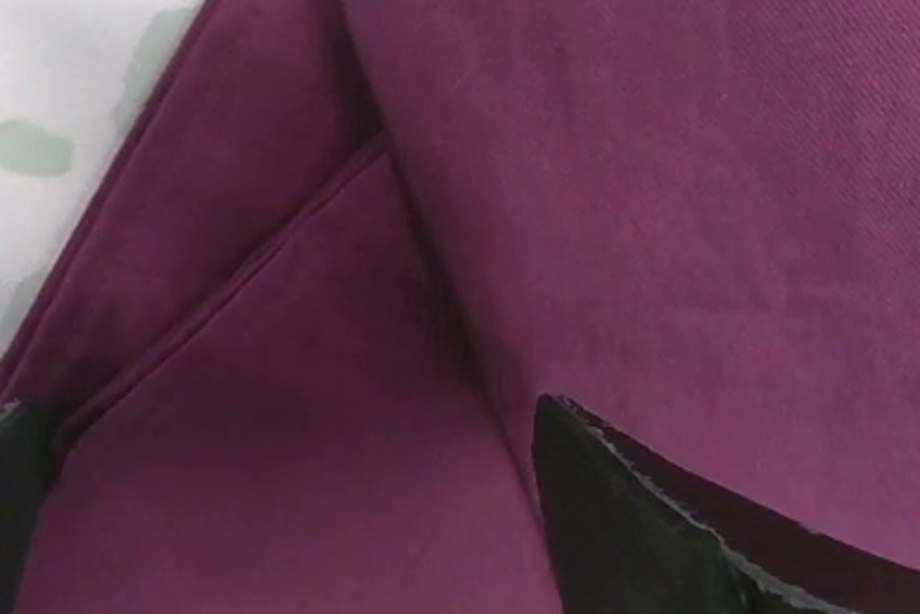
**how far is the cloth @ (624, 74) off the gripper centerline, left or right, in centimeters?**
Probably 5.5 centimeters to the right.

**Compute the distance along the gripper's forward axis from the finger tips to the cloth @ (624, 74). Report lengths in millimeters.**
45 millimeters from the fingertips.

